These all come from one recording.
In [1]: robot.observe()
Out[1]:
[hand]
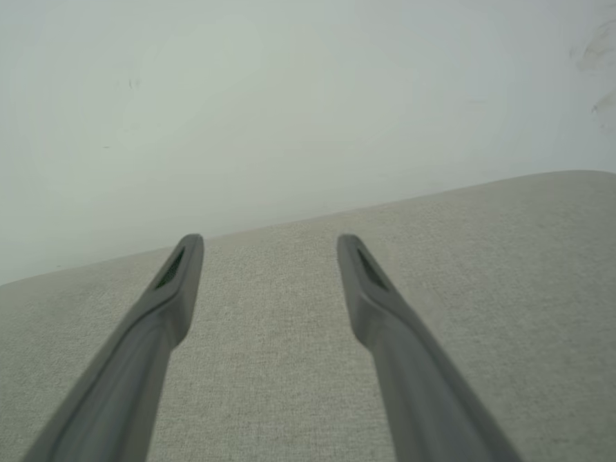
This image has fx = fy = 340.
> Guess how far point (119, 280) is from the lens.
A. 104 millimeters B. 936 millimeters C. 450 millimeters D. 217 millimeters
C.
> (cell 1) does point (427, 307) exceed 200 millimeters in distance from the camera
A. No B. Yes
B.
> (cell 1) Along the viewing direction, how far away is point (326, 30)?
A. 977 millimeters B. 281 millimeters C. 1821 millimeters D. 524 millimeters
D.
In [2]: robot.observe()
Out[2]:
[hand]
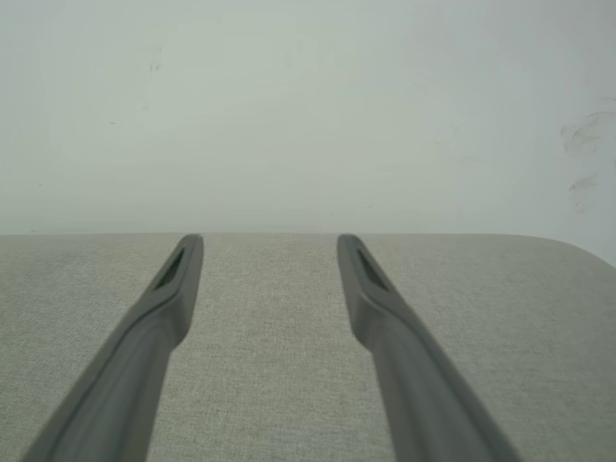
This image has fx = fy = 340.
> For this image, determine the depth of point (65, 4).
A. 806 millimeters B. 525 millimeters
B.
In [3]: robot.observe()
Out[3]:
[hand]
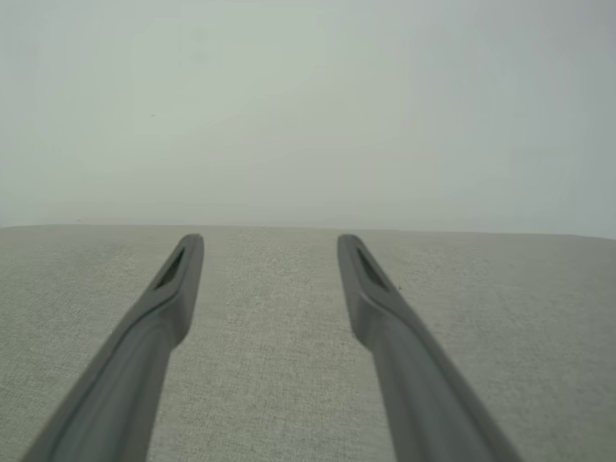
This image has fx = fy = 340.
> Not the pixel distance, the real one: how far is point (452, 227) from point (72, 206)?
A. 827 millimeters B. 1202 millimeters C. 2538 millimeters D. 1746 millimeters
A.
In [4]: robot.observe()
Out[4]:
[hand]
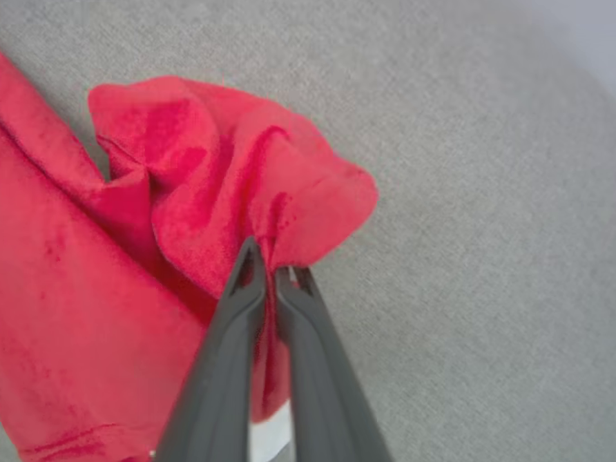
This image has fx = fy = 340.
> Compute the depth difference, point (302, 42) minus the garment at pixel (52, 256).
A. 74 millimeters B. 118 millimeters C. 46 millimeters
A.
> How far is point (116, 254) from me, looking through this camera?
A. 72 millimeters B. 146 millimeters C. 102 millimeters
B.
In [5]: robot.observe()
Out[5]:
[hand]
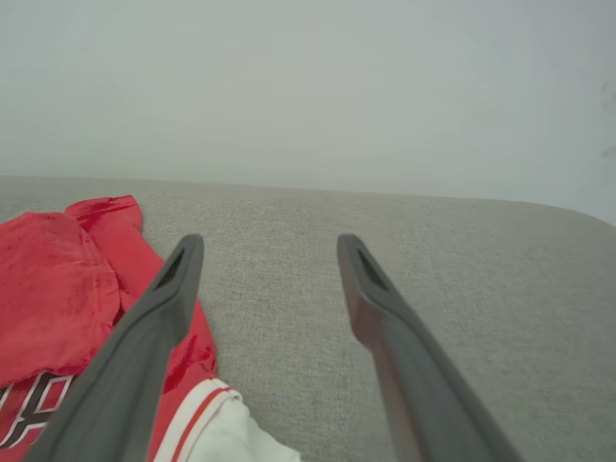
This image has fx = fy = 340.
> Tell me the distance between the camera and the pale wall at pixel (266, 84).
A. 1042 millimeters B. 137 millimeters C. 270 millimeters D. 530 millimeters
D.
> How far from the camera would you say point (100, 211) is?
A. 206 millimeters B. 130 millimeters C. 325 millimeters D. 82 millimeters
C.
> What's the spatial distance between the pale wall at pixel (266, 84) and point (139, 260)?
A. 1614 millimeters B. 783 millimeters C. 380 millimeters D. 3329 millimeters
C.
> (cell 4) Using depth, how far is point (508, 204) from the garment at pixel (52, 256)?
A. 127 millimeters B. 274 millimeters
B.
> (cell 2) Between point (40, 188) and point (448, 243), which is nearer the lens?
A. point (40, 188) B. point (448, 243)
B.
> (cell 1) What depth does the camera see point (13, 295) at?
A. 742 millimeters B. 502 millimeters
B.
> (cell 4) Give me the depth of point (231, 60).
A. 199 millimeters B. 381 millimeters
A.
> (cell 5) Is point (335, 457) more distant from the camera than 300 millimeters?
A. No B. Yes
A.
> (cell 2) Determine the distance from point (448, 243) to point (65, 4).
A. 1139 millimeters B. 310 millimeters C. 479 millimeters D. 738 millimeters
D.
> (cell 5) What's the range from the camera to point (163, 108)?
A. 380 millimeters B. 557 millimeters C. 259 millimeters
B.
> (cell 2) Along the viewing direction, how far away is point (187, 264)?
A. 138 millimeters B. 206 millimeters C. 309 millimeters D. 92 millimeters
D.
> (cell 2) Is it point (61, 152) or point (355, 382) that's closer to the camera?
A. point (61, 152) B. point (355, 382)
B.
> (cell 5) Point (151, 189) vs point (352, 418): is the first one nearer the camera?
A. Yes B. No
B.
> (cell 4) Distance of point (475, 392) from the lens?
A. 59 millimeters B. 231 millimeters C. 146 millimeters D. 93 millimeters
B.
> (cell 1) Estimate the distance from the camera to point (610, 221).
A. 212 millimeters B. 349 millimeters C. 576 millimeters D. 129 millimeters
B.
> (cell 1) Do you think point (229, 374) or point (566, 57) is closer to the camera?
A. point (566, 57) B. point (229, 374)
B.
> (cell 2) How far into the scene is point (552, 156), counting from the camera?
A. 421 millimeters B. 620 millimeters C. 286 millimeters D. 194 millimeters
B.
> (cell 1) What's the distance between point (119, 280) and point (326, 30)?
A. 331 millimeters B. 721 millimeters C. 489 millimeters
C.
